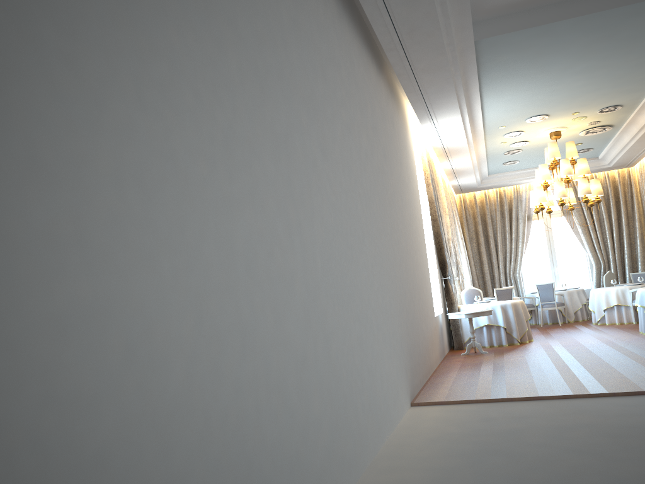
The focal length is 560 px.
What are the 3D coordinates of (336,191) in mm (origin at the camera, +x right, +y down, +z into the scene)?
(107, -402, 4426)

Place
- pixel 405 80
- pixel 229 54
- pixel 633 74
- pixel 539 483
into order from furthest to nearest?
1. pixel 633 74
2. pixel 405 80
3. pixel 539 483
4. pixel 229 54

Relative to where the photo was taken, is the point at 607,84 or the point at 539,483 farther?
the point at 607,84

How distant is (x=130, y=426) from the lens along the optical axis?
5.60 ft

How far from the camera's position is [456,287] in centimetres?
1366

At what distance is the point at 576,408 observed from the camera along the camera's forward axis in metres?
5.37

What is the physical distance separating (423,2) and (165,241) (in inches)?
178

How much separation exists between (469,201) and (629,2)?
10871 mm

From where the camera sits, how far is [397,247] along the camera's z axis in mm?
6834

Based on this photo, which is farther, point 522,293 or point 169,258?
point 522,293

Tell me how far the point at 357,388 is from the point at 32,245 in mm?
3173

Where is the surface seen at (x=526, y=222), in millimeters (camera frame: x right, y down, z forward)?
(6037, -569, 16549)

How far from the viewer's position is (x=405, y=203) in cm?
809

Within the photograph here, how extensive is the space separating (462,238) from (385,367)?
35.9 feet

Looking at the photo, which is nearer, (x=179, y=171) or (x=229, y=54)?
(x=179, y=171)

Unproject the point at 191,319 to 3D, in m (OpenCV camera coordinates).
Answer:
(-0.50, 0.30, 2.13)

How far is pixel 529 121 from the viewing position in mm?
10978

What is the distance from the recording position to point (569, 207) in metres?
12.3

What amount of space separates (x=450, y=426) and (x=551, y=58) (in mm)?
5587

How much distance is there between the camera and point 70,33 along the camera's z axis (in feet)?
5.54

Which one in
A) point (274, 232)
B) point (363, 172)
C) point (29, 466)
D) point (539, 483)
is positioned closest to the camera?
point (29, 466)

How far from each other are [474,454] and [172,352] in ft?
10.1

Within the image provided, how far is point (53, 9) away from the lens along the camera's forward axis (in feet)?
5.37
